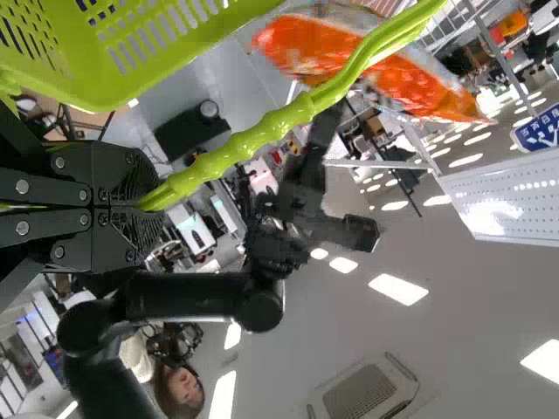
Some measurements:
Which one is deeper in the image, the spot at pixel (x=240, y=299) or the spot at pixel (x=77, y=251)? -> the spot at pixel (x=240, y=299)
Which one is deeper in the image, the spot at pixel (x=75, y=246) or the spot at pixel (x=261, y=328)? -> the spot at pixel (x=261, y=328)
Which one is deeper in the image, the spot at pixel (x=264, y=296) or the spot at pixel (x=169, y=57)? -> the spot at pixel (x=264, y=296)
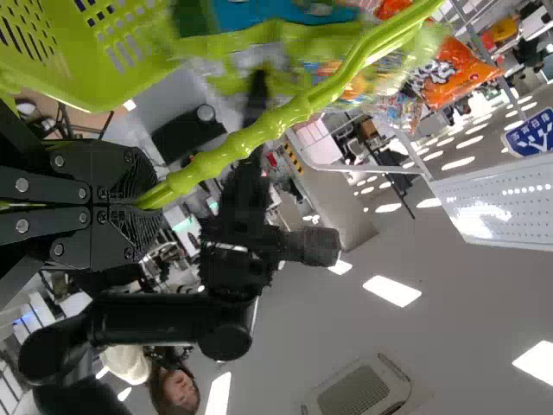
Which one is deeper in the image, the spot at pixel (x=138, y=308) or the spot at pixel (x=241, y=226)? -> the spot at pixel (x=138, y=308)
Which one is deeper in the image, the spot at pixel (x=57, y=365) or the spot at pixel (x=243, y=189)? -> the spot at pixel (x=57, y=365)
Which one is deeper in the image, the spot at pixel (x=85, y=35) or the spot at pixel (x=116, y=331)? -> the spot at pixel (x=116, y=331)
